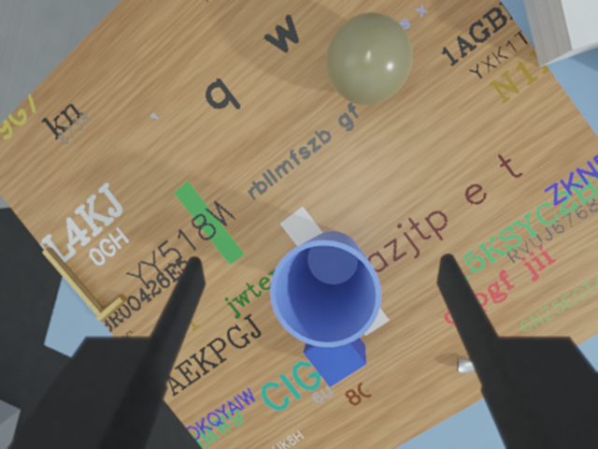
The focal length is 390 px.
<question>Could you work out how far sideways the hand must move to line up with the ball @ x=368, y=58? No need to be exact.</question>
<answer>right 3 centimeters</answer>
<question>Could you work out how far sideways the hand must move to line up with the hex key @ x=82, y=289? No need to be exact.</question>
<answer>left 20 centimeters</answer>
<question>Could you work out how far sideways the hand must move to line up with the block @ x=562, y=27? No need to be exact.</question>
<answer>right 15 centimeters</answer>
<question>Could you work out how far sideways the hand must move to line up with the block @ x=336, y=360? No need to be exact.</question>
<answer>right 2 centimeters</answer>
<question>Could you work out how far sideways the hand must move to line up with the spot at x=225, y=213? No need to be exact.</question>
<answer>left 7 centimeters</answer>
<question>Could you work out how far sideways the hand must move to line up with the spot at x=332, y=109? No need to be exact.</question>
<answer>right 1 centimeter</answer>
